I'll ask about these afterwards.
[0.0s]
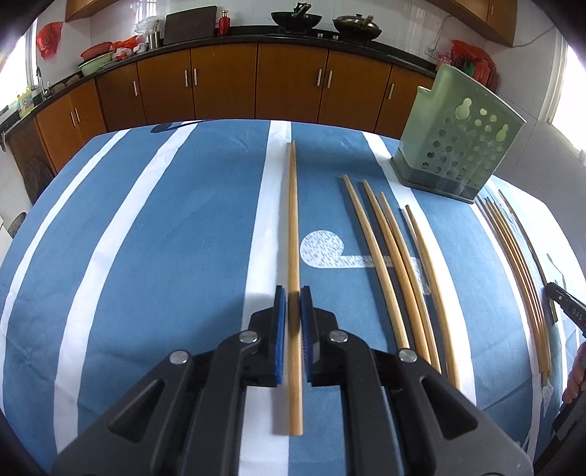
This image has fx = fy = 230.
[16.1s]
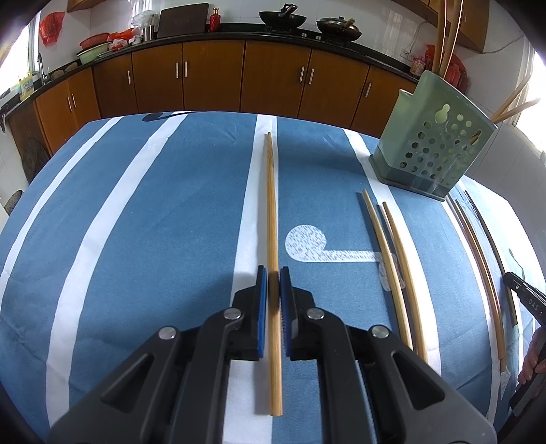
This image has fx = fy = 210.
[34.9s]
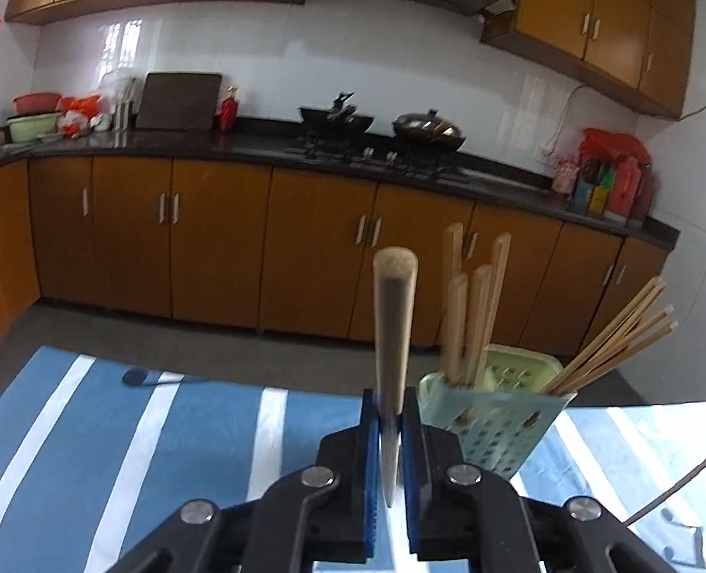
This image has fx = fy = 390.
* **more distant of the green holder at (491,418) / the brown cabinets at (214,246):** The brown cabinets
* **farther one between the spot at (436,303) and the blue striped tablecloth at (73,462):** The spot at (436,303)
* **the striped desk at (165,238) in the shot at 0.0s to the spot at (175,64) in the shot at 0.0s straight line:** 52.8 in
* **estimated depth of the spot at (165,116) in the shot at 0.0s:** 43.8 in
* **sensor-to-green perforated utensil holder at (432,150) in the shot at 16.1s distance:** 6.9 in
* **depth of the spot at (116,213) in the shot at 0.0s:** 6.1 in
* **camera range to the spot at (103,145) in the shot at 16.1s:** 7.9 in
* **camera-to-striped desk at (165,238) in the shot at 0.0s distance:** 5.8 in
